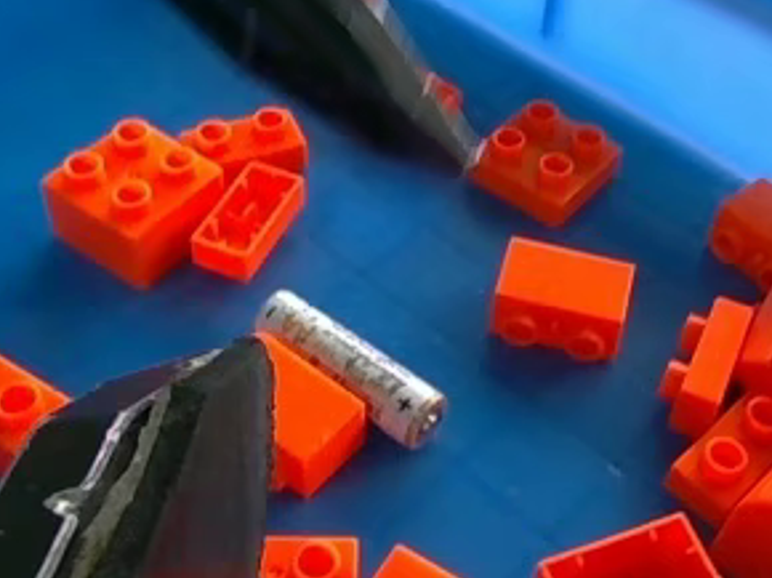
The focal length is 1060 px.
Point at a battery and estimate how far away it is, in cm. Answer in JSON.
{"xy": [350, 368], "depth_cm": 22.0}
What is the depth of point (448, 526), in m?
0.210
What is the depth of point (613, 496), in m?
0.218
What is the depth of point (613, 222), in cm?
27.5
